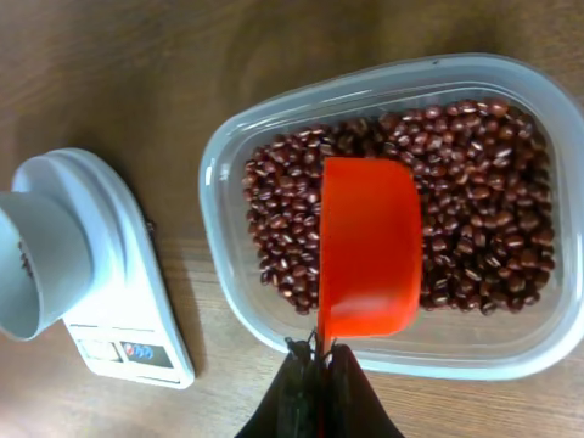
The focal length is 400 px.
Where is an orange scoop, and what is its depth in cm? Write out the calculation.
Position in the image: (370, 213)
Edges: (369, 337), (372, 159)
Apparent span = sqrt((372 - 369)**2 + (337 - 159)**2) = 178 px
True span ~ 5.0 cm
Distance = focal length * true span / apparent span = 400 * 5.0 / 178 = 11.2 cm
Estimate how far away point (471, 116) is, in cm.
15.4
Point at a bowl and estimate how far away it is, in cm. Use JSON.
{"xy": [456, 346], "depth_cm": 15.8}
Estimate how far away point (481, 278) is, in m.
0.167
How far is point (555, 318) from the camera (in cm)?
13.3
